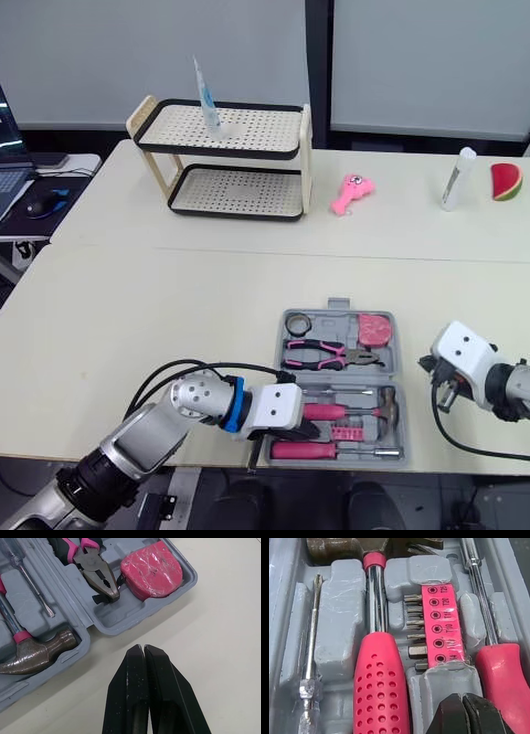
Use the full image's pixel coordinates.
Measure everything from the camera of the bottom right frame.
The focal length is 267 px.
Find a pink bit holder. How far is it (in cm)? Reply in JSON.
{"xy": [440, 621], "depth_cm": 12.0}
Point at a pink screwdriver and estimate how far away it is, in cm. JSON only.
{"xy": [506, 683], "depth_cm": 10.5}
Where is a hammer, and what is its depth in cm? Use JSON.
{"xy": [380, 716], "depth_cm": 9.8}
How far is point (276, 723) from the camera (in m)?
0.097
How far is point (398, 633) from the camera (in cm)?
12.7
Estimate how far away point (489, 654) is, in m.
0.110
